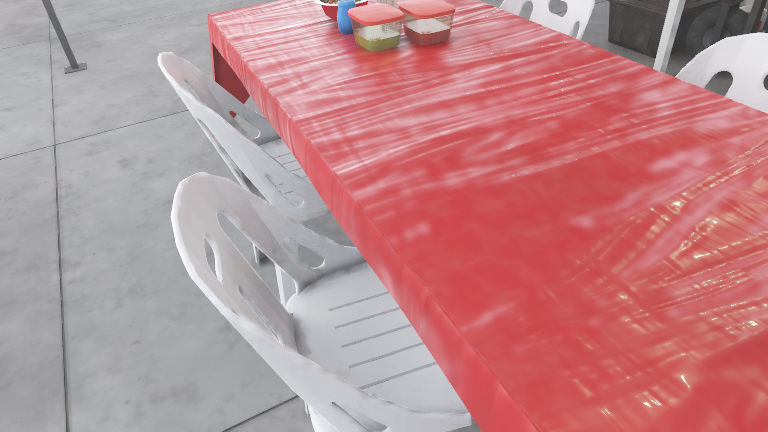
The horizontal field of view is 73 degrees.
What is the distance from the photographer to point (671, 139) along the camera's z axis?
904mm

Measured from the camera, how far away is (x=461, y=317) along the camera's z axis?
2.029ft

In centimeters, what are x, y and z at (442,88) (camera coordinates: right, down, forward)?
(12.6, -27.5, 112.9)

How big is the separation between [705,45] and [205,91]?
2.669 m

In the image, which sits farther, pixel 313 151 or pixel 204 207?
pixel 313 151

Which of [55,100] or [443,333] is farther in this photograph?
[55,100]

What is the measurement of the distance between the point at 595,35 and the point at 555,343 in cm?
331.9

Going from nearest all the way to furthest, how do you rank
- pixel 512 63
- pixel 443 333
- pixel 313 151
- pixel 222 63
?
pixel 443 333, pixel 313 151, pixel 512 63, pixel 222 63

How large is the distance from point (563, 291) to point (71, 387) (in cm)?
143.8

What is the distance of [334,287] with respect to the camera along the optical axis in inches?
44.12

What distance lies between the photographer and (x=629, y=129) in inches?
37.00

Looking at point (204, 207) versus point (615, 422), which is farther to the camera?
point (204, 207)

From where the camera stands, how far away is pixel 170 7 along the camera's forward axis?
459.5 cm

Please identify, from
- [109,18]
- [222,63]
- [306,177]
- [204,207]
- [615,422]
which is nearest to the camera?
[615,422]

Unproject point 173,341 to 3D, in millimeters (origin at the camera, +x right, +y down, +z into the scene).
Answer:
(-638, 381, 1585)

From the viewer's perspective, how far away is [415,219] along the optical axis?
2.534ft

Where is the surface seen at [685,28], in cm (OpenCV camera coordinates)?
(171.6, -106.7, 297.5)

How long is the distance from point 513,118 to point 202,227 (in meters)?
0.599

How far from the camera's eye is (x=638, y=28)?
3043 mm

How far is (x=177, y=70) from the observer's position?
4.395 ft

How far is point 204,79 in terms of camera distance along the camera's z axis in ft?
4.744

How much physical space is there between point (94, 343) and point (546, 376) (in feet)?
4.942

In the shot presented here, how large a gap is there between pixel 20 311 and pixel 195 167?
919 millimetres
